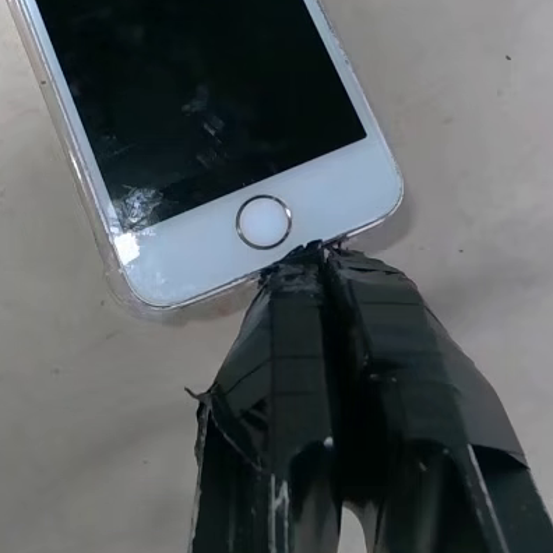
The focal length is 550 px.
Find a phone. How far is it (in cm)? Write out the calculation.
Position in the image: (225, 144)
Endpoints: (50, 109), (322, 10)
Apparent size = √((322 − 50)² + (109 − 10)²) = 289 px
Physical size ≈ 6.2 cm
Distance = focal length × physical size / apparent size = 550 × 6.2 / 289 = 11.8 cm
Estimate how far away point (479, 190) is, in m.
0.120
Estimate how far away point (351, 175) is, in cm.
11.4
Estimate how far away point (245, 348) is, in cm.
7.0
